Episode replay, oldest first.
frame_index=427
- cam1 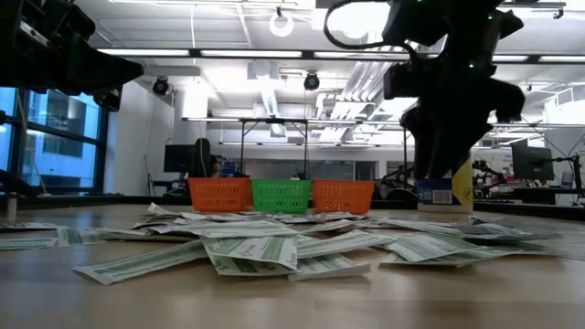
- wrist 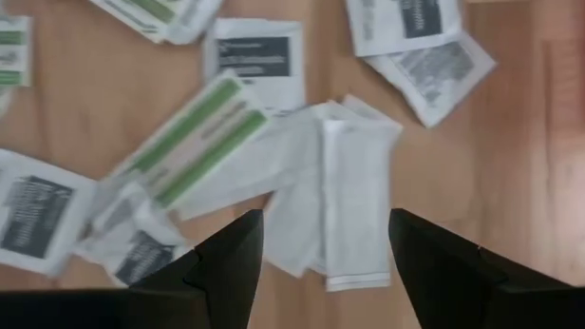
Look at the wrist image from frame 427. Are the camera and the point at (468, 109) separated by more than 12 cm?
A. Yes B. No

A. Yes

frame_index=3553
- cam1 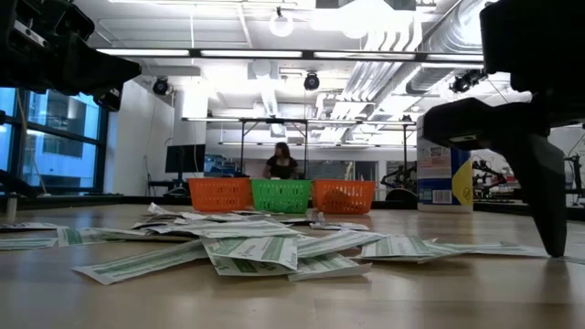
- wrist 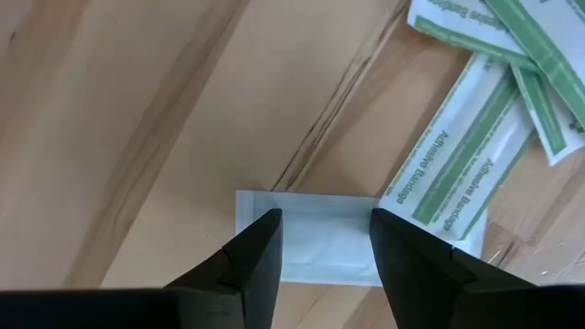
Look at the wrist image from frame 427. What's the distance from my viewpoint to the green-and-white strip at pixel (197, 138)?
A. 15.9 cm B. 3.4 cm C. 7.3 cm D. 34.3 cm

A. 15.9 cm

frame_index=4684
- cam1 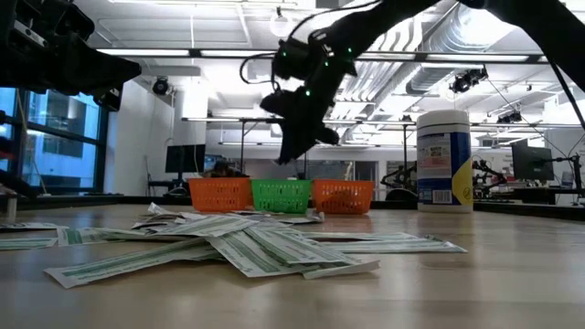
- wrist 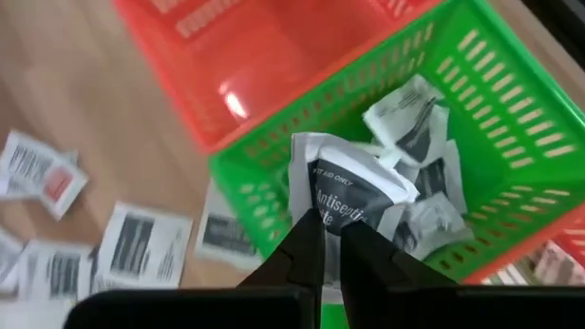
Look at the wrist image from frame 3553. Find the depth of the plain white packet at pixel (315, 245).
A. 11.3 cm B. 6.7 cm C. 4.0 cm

A. 11.3 cm

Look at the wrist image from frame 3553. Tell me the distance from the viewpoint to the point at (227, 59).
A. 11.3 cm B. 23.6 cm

A. 11.3 cm

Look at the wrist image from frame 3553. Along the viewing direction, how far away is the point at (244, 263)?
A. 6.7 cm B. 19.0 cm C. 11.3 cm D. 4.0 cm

A. 6.7 cm

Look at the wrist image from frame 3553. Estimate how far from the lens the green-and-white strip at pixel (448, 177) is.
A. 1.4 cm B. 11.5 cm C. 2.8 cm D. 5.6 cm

B. 11.5 cm

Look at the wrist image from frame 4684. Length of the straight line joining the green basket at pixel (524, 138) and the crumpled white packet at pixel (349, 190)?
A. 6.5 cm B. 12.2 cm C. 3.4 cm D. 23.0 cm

B. 12.2 cm

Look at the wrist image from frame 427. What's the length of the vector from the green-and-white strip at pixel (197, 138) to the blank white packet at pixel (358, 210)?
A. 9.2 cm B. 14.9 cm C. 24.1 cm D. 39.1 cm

A. 9.2 cm

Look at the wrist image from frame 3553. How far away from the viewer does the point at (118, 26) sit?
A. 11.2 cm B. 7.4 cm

A. 11.2 cm

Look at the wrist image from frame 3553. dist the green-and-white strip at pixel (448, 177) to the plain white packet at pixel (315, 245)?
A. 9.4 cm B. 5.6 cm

B. 5.6 cm

